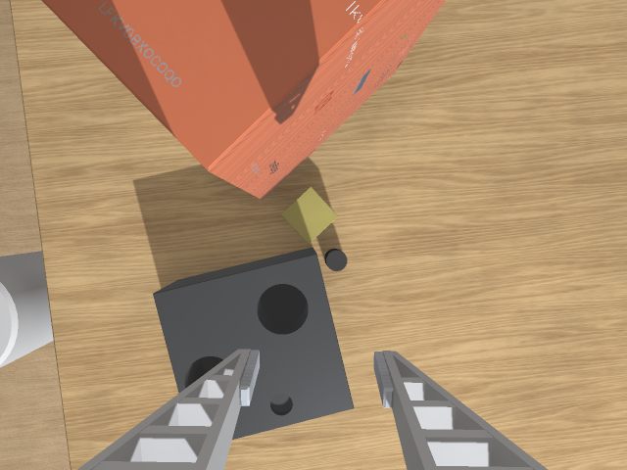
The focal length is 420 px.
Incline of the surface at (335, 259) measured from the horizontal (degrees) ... 0
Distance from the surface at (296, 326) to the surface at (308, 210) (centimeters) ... 8.5
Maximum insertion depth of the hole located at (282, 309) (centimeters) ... 3.3
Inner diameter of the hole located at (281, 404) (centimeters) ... 1.5
